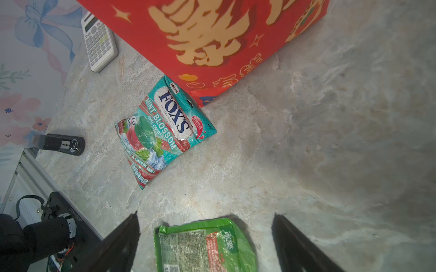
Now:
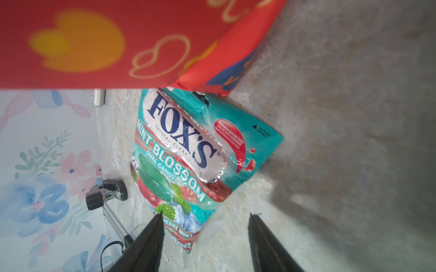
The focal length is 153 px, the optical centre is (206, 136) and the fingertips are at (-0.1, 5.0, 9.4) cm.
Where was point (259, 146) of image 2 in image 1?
[207, 131]
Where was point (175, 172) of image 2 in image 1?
[162, 131]
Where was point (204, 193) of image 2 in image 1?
[176, 145]
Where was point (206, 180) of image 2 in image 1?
[179, 138]
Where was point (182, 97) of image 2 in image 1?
[180, 99]
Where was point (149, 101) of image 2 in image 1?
[161, 92]
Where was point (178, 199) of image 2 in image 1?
[156, 147]
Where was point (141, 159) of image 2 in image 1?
[141, 119]
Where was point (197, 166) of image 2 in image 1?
[177, 131]
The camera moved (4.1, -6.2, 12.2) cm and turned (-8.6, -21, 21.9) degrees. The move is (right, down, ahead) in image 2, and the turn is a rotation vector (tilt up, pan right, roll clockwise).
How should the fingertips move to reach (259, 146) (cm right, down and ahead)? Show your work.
Same point in image 1: (207, 131)
Lens distortion: small
With the camera's turn undone = (207, 131) rotated by (8.6, 21, -21.9) degrees = (258, 96)
Shift in y = 96 - 146 = -50 px
Pixels from centre = 96 - 136 = -40 px
Depth = (focal length × move down - pixels from centre × move ahead) / shift = (153 × (-6.2) - (-40) × 12.2) / (-50) = (-948.6 - (-488)) / (-50) = -460.6 / (-50) = 9.2 cm
Right of the camera = (x - centre x) × depth / focal length = (259 - 206) × 9.2 / 153 = 3.2 cm
Down from the camera = (y - centre y) × depth / focal length = (146 - 136) × 9.2 / 153 = 0.6 cm
Offset = (right, down, depth) - fingertips = (3.2, 0.6, 9.2) - (-0.1, 5.0, 9.4) = (3.3, -4.4, -0.2) cm
Would the fingertips close on that exact spot? no
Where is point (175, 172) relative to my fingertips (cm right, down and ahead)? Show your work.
Same point in image 1: (162, 131)
Lens distortion: small
With the camera's turn undone = (162, 131) rotated by (8.6, 21, -21.9) degrees = (215, 115)
Shift in y = 115 - 172 = -57 px
Pixels from centre = 115 - 136 = -21 px
Depth = (focal length × move down - pixels from centre × move ahead) / shift = (153 × (-6.2) - (-21) × 12.2) / (-57) = (-948.6 - (-256.2)) / (-57) = -692.4 / (-57) = 12.1 cm
Right of the camera ≈ -2.5 cm
Down from the camera ≈ 2.7 cm
Offset = (right, down, depth) - fingertips = (-2.5, 2.7, 12.1) - (-0.1, 5.0, 9.4) = (-2.4, -2.3, 2.7) cm
Would the fingertips close on that exact spot? no
